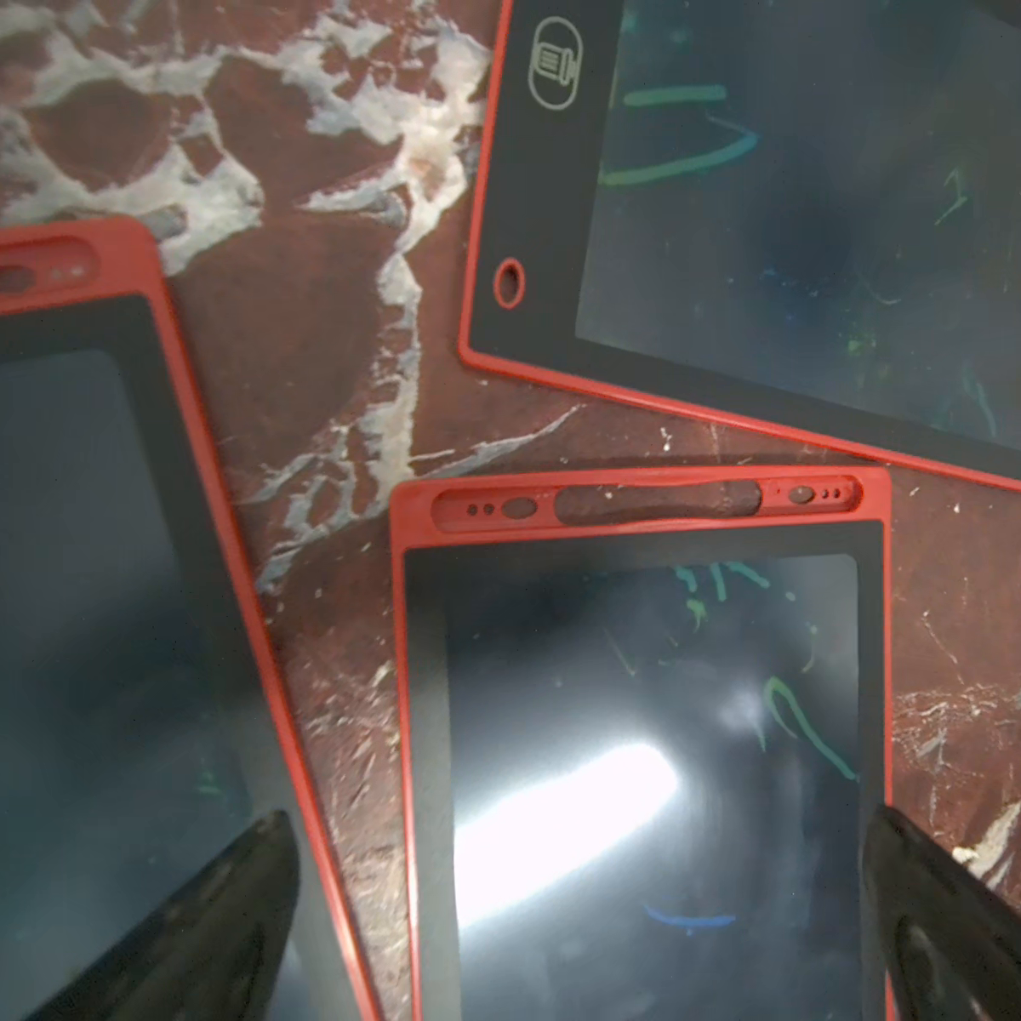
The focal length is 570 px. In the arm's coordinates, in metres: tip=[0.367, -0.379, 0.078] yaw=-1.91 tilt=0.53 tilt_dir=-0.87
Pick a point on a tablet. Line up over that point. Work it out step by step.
Tablet: pixel (815, 214)
Where the gripper would land: (518, 714)
Gap right in the image ~ 0.085 m
Gap up in the image ~ 0.129 m
Image right, in the arm's axes = (cos(yaw), sin(yaw)) = (cos(-1.91), sin(-1.91)) = (-0.333, -0.943)
Image up, in the arm's axes = (-sin(yaw), cos(yaw)) = (0.943, -0.333)
Move = gap right * image right + gap up * image up = 0.085 * (-0.333, -0.943) + 0.129 * (0.943, -0.333) = (0.093, -0.123) m
Target = tip + move = (0.367, -0.379) + (0.093, -0.123) = (0.460, -0.502) m
Length of the move = sqrt(0.093**2 + (-0.123)**2) = 0.154 m
Already lined up (within 0.02 m)? 0.154 >= 0.02, so no
